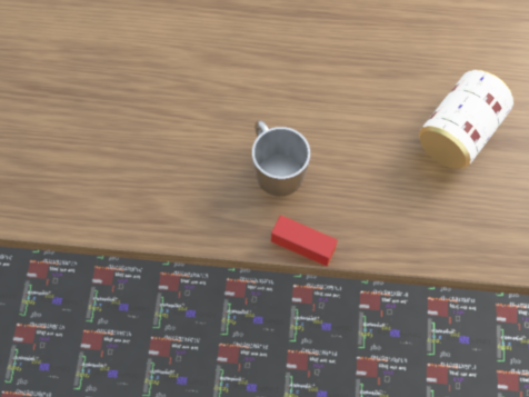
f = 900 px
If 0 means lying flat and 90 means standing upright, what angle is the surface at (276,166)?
0 deg
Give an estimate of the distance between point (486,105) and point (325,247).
26.7 centimetres
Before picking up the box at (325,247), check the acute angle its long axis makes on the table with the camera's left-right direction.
25 deg
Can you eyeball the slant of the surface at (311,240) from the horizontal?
0 deg
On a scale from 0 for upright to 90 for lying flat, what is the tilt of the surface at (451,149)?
0 deg
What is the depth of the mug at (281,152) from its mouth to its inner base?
5.9 centimetres
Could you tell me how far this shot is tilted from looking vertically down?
25 deg
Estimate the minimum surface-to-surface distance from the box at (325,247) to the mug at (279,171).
3.5 centimetres
